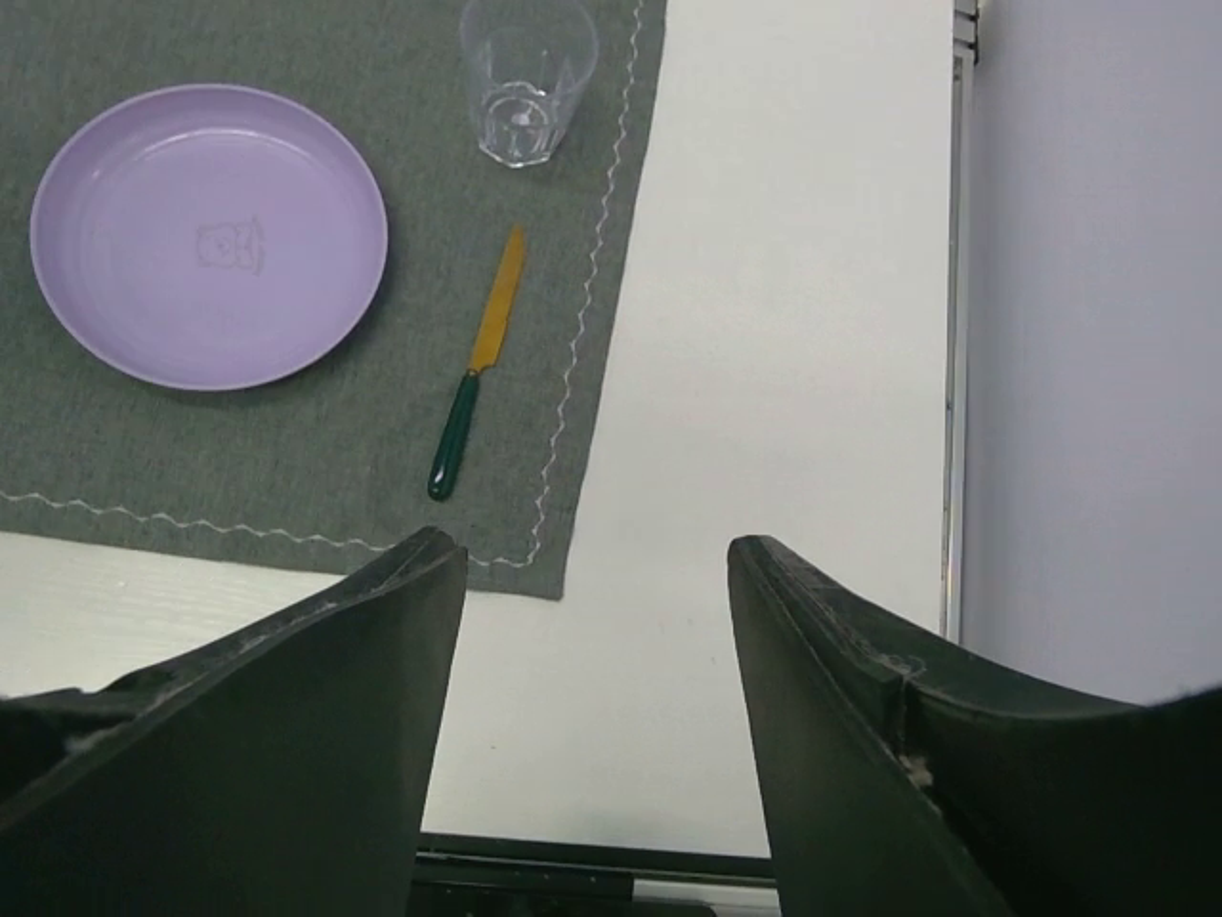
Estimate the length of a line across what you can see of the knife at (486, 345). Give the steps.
Actual span ≈ 19.2 cm
Endpoints: (435, 499), (524, 233)
Span in the image = sqrt((524 - 435)^2 + (499 - 233)^2) = 280 px
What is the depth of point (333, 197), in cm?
48.5
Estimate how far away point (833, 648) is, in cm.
8.6
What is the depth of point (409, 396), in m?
0.475
